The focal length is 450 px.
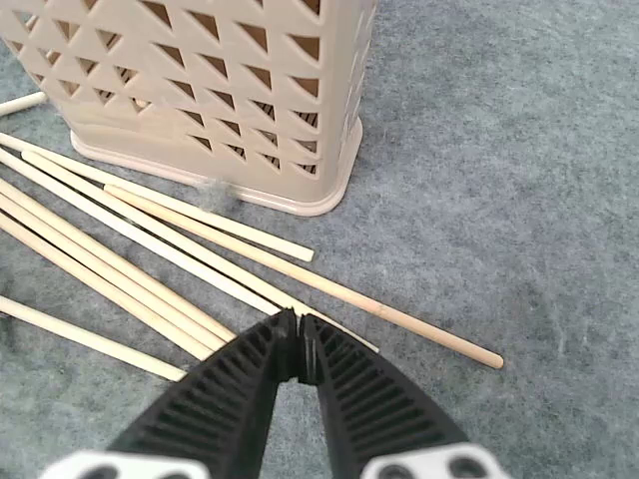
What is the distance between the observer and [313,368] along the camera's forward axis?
114mm

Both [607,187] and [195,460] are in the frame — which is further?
[607,187]

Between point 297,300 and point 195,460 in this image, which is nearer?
point 195,460

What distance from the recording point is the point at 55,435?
16.8 cm

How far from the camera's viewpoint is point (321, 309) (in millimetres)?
191

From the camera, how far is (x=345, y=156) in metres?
0.21

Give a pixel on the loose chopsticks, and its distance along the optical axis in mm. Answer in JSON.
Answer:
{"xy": [144, 277], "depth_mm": 190}

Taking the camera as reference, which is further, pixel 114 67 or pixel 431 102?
pixel 431 102

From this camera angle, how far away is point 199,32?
0.14 metres

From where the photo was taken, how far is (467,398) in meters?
0.18

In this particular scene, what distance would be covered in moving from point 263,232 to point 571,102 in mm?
183

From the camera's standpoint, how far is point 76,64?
0.541 feet

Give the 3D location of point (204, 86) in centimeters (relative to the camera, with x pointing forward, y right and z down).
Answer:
(15.7, -3.8, -5.2)

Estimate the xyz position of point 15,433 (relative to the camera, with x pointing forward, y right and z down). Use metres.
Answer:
(0.167, -0.111, 0.074)

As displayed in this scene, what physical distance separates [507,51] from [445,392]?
0.20 meters

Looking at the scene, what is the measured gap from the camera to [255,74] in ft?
0.48

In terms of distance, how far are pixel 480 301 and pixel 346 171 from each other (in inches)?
3.31
